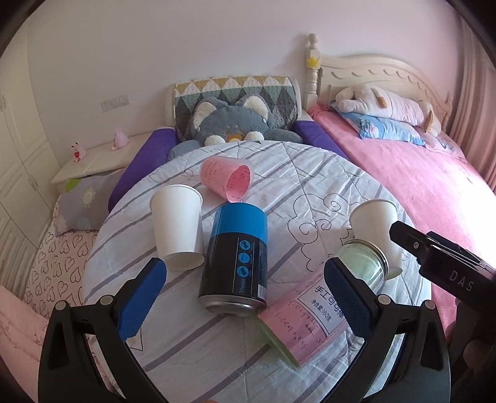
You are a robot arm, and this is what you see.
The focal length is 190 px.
Edge to edge, the pink cup spans 8.3 cm.
The segment joining the pink cup at pixel (228, 181) and the blue-and-black can at pixel (237, 257) has a length of 13.5 cm.
Edge to edge, the blue-and-black can spans 5.9 cm.
Seen from the camera, of the blue-and-black can and the pink-labelled jar the further one is the blue-and-black can.
